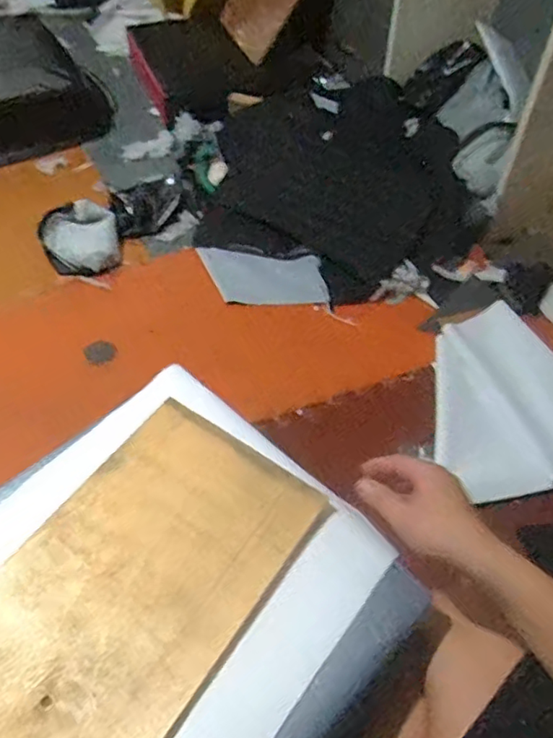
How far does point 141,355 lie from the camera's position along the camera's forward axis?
45.44 inches

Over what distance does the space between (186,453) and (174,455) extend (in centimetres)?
1.3

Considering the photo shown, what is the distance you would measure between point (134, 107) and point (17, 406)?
0.937 m

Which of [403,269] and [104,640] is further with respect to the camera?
[403,269]

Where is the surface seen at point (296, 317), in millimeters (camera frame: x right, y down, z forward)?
(39, -101, 1124)

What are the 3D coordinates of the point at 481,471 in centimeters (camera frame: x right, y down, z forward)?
(34.2, 17.2, 95.9)

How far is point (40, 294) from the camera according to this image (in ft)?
3.822

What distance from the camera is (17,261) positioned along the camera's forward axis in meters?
1.195

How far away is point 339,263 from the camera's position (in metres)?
1.190

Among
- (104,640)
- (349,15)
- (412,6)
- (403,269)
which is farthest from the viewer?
(349,15)

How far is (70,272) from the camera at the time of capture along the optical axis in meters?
1.180

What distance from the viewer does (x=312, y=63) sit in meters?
1.606

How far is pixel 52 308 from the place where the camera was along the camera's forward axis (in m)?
1.161

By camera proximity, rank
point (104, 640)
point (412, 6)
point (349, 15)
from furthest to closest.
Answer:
point (349, 15) > point (412, 6) > point (104, 640)

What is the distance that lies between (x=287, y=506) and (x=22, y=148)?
1325 millimetres

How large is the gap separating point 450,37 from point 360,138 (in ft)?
0.989

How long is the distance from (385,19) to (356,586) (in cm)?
134.6

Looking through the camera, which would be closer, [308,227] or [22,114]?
[308,227]

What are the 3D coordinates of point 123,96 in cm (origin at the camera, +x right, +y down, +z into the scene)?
(-43.5, -77.6, 163.3)

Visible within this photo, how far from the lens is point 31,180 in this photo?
4.467 ft

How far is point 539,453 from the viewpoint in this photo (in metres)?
0.945

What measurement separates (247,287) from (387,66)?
0.744 meters
